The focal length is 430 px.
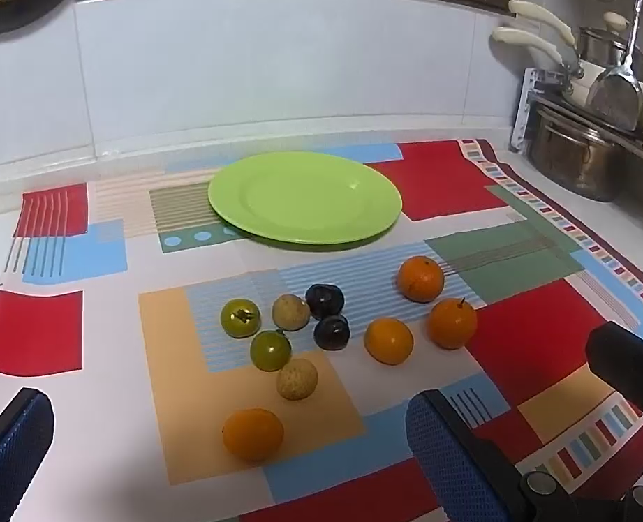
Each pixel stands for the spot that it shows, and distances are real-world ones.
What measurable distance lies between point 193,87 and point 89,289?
0.286m

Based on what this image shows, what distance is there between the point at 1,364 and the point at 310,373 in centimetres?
22.7

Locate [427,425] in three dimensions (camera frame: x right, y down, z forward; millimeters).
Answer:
(28, 40, 100)

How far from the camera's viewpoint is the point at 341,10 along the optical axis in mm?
502

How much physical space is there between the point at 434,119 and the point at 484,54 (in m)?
0.154

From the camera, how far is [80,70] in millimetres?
406

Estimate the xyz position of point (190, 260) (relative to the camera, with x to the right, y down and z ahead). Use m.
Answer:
(-0.122, 0.000, 0.387)

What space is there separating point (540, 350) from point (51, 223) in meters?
0.514

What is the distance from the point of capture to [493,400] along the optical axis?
0.947ft

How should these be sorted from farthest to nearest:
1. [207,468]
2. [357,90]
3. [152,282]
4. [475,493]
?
1. [357,90]
2. [152,282]
3. [207,468]
4. [475,493]

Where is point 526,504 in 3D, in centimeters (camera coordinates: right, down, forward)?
(4.2, 4.5, 6.6)

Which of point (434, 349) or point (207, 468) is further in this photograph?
point (434, 349)

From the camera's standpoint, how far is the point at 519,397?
292 mm

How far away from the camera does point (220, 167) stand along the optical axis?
531 millimetres

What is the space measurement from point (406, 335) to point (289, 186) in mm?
272

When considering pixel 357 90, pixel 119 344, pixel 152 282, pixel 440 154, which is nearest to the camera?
pixel 119 344

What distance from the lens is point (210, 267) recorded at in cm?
38.1

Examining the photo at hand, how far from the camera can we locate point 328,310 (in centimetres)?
33.0

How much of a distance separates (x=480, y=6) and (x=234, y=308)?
70.7cm

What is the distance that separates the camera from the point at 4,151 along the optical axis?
410 mm

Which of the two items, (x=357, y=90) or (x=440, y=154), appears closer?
(x=357, y=90)

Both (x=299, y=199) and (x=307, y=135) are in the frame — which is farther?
(x=307, y=135)

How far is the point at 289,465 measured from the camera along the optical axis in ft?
0.770
